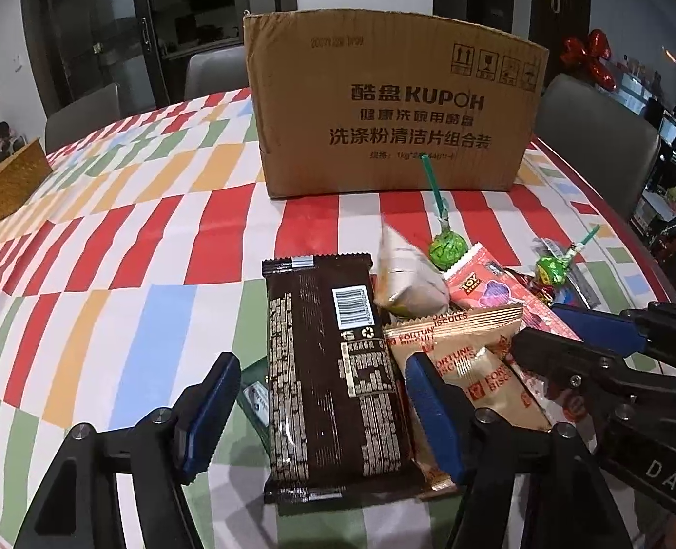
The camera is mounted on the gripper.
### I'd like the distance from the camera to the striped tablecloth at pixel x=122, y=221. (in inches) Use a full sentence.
The camera sees the striped tablecloth at pixel x=122, y=221 at a depth of 9.1 inches.

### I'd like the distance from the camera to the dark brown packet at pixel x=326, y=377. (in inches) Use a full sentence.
The camera sees the dark brown packet at pixel x=326, y=377 at a depth of 4.5 inches.

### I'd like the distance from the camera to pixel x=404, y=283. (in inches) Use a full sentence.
The camera sees pixel x=404, y=283 at a depth of 5.0 inches.

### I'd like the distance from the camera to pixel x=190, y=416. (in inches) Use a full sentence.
The camera sees pixel x=190, y=416 at a depth of 2.7 inches.

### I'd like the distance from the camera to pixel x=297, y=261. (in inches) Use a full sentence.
The camera sees pixel x=297, y=261 at a depth of 6.3 inches.

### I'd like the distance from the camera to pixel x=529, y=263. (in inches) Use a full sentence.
The camera sees pixel x=529, y=263 at a depth of 7.5 inches.

